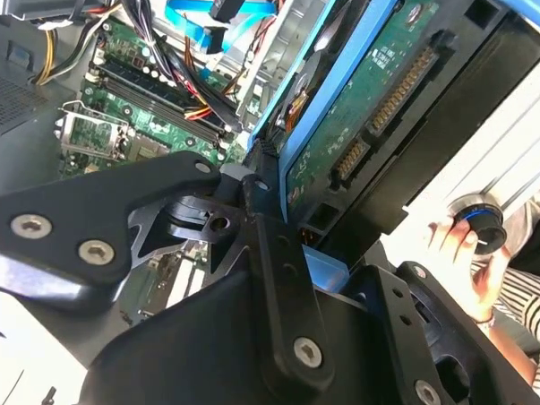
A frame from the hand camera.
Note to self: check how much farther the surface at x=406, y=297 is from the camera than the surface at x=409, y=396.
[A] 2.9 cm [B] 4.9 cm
[A] 2.9 cm
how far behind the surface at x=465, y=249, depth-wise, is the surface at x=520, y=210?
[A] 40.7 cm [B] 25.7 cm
[B] 25.7 cm
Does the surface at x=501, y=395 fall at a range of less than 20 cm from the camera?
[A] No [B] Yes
[B] Yes
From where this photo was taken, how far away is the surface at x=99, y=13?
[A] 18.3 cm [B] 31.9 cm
[B] 31.9 cm
